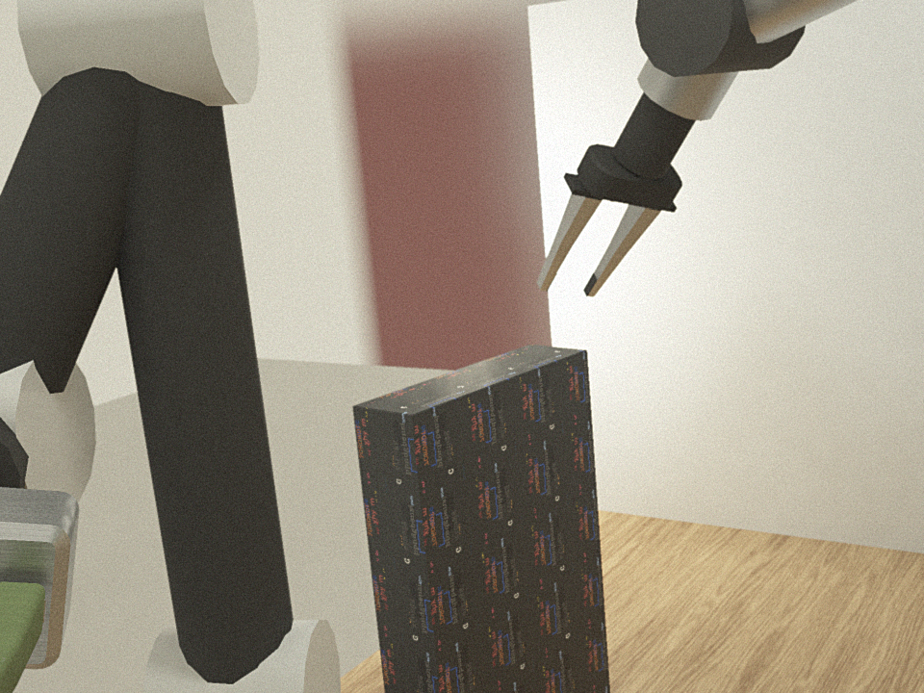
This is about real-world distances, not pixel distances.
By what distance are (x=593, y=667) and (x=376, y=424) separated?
301 mm

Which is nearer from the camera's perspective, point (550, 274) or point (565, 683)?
point (565, 683)

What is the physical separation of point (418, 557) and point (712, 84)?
1.308ft

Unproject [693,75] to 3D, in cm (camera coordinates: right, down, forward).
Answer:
(16.7, -19.6, 81.5)

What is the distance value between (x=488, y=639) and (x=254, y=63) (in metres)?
0.43

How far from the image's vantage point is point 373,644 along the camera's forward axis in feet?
10.04

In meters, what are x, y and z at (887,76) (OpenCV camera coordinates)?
(0.403, -0.255, 1.067)

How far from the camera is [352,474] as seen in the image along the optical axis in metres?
4.52

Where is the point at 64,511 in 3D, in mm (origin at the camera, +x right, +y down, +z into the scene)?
(-146, 61, 416)

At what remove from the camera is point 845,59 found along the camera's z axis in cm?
108.4

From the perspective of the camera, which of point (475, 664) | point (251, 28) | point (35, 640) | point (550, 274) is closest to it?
point (35, 640)

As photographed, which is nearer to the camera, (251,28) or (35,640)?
(35,640)

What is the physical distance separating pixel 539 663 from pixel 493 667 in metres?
0.06

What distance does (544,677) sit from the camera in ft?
2.78

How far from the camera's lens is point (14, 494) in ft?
1.38

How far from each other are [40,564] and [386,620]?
0.41 m

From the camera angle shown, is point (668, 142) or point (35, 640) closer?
point (35, 640)

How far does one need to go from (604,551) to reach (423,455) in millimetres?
551

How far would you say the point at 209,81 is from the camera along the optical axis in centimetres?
52.0

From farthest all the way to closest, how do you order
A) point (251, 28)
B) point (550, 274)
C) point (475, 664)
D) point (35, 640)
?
point (550, 274) → point (475, 664) → point (251, 28) → point (35, 640)

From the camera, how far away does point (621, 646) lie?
39.97 inches

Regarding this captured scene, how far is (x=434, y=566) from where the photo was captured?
2.450 feet

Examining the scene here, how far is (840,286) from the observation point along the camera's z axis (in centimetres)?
113.5
